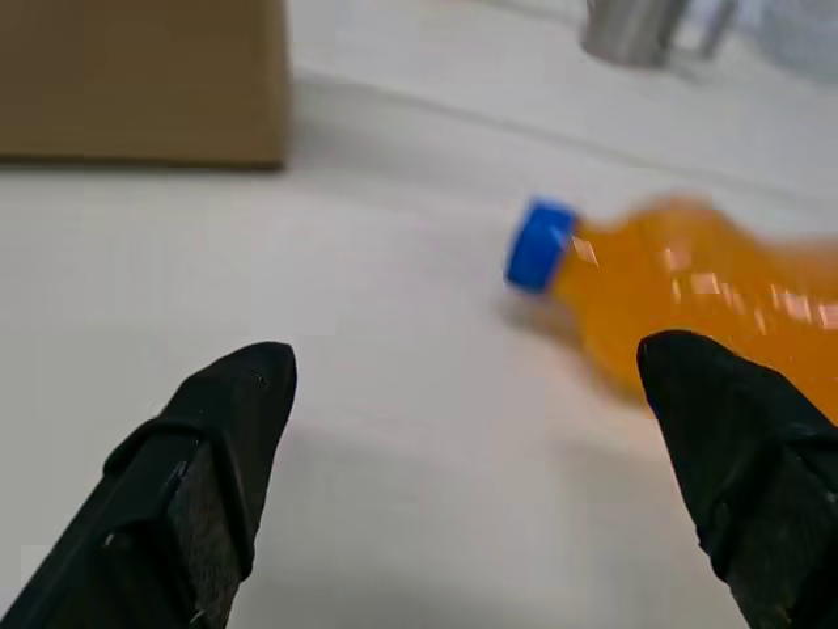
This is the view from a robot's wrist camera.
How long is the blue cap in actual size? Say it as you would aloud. Three centimetres
